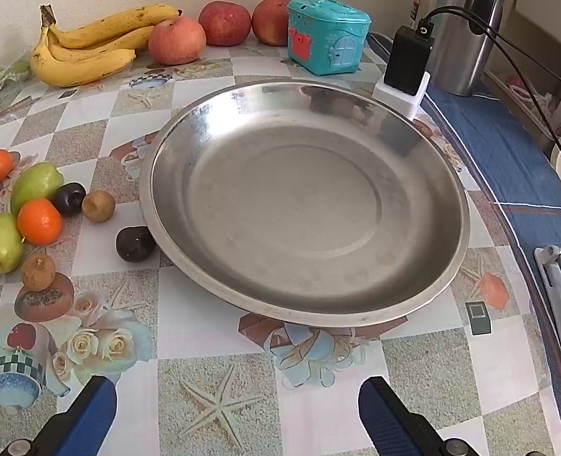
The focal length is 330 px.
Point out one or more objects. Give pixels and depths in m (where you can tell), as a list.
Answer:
- empty steel plate (306, 199): 0.247 m
- charger (408, 61): 0.286 m
- teal toy house (326, 35): 0.326 m
- thermos (462, 4)

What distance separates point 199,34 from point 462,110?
34.9cm

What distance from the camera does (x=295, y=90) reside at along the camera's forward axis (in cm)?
29.4

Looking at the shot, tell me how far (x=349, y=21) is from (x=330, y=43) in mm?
37

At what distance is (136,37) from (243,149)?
0.28 m

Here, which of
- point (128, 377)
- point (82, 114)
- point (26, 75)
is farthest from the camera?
point (26, 75)

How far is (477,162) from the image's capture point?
310 mm

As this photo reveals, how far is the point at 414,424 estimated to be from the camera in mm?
73

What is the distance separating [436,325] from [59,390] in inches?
9.68

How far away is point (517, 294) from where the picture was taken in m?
0.22

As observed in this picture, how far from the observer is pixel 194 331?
0.589 feet

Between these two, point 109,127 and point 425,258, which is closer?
point 425,258

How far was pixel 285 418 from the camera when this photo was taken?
15.4cm

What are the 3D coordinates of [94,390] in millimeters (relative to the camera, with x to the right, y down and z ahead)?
(-58, 49, 81)

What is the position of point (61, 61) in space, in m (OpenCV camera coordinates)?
(-0.285, -0.252, 0.342)

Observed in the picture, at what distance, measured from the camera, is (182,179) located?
0.24 meters

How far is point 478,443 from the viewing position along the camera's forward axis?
148 millimetres

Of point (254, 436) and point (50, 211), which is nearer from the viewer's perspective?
point (254, 436)
